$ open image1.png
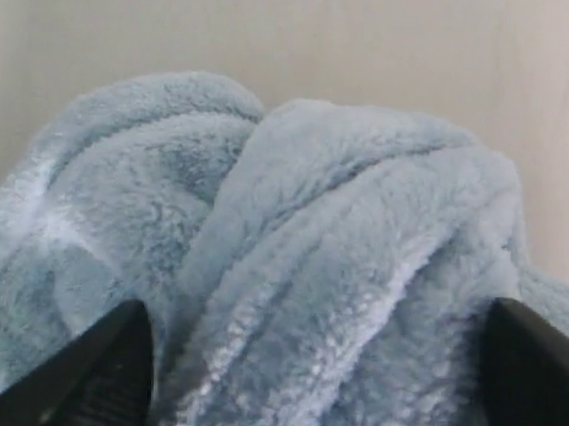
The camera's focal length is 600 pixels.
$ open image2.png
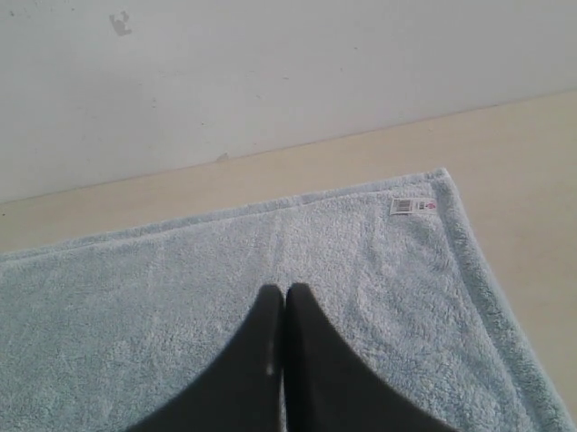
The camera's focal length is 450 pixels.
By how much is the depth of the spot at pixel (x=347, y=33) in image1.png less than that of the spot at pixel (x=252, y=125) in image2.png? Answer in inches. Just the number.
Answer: 19.0
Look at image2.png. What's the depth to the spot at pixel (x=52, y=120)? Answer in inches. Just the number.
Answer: 28.2
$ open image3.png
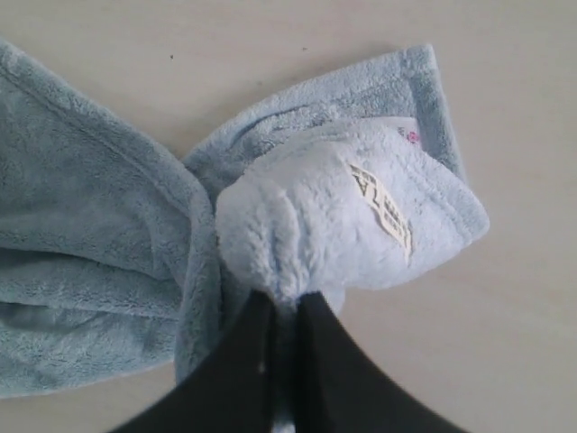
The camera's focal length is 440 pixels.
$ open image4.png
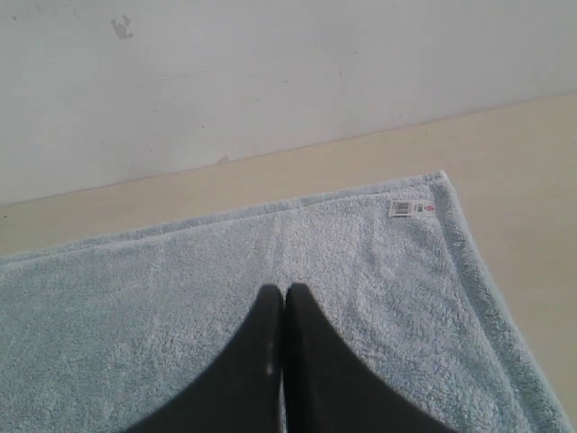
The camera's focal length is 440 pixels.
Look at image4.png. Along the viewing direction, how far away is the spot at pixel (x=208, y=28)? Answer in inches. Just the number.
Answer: 24.1
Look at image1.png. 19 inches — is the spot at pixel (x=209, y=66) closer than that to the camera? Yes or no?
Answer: yes
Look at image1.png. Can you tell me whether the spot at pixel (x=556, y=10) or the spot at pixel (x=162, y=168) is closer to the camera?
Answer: spot at pixel (x=162, y=168)
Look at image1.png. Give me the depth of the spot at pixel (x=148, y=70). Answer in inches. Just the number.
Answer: 8.1
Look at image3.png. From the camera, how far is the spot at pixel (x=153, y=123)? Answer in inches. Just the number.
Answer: 13.6
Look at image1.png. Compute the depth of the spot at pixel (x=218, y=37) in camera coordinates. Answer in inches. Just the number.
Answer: 8.2
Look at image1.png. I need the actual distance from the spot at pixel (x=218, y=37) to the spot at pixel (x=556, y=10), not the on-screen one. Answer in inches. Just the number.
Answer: 4.7
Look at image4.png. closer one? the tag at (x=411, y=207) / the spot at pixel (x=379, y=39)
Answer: tag at (x=411, y=207)
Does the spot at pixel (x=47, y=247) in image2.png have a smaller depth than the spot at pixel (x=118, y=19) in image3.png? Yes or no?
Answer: no
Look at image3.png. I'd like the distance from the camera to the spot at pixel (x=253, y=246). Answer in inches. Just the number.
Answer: 4.4
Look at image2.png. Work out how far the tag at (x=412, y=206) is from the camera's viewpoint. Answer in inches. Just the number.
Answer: 18.8
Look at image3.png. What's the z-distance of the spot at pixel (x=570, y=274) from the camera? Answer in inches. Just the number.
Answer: 11.8
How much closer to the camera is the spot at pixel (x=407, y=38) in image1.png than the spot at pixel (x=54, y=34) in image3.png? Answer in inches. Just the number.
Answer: 6.4
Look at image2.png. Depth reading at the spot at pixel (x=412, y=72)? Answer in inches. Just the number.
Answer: 24.3
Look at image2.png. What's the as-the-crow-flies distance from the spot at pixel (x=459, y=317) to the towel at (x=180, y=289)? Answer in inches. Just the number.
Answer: 10.5
